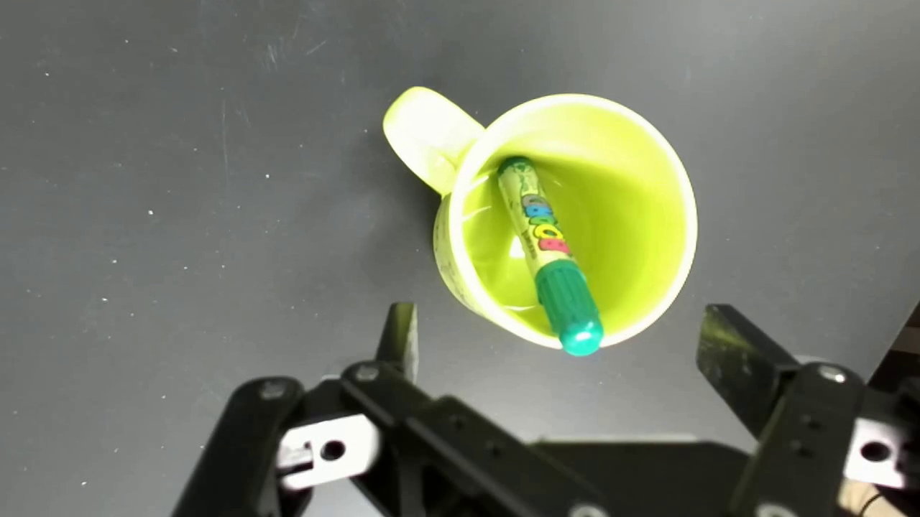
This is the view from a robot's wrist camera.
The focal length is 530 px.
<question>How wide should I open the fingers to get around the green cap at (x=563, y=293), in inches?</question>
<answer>0.6 inches</answer>
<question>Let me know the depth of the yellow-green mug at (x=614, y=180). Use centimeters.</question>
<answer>21.9 centimeters</answer>
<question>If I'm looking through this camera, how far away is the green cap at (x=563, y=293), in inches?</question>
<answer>6.9 inches</answer>
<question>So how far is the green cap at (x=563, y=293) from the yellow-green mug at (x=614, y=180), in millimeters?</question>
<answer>69 millimeters</answer>
